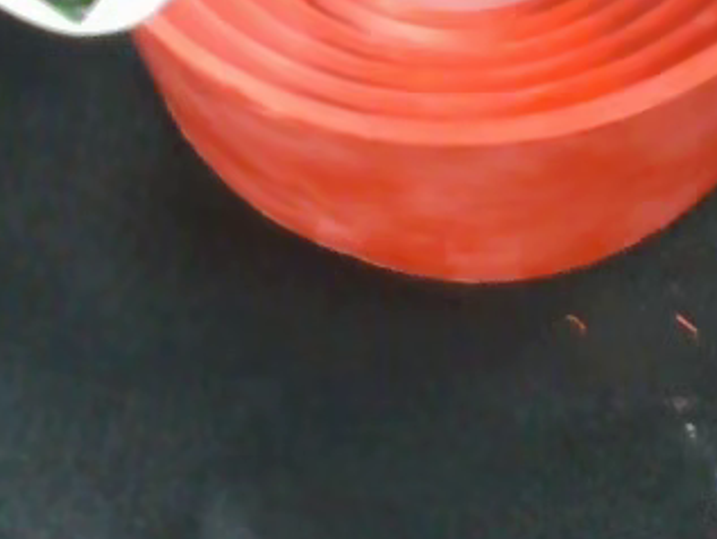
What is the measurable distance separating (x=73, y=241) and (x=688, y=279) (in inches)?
3.21

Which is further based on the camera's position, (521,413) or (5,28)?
(5,28)

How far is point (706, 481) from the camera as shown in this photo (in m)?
0.17

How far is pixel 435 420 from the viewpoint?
0.18m

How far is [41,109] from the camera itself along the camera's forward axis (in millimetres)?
192

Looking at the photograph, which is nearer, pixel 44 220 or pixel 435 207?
pixel 435 207

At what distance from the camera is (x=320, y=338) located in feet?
0.59

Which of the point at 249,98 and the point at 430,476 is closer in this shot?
the point at 249,98

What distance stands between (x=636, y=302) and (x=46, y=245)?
0.08 metres

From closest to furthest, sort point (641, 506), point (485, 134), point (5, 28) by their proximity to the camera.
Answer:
point (485, 134)
point (641, 506)
point (5, 28)

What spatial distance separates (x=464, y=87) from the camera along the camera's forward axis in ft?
0.48

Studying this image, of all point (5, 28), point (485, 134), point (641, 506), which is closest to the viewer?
point (485, 134)

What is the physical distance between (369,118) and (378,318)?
4.7cm

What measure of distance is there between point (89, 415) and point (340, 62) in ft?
0.20

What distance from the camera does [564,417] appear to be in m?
0.17

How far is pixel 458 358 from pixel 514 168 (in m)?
0.04

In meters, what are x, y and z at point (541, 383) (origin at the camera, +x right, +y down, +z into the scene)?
(0.023, 0.015, 0.176)

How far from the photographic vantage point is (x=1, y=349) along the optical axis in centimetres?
18.3

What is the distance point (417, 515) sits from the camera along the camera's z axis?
17.3 centimetres

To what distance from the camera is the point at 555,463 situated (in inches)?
6.82

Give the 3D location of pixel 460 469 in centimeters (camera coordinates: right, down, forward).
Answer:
(1.3, 2.5, 17.4)

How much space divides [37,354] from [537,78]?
7.7 cm

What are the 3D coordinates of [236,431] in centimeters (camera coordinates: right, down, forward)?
(-1.6, 2.1, 17.7)
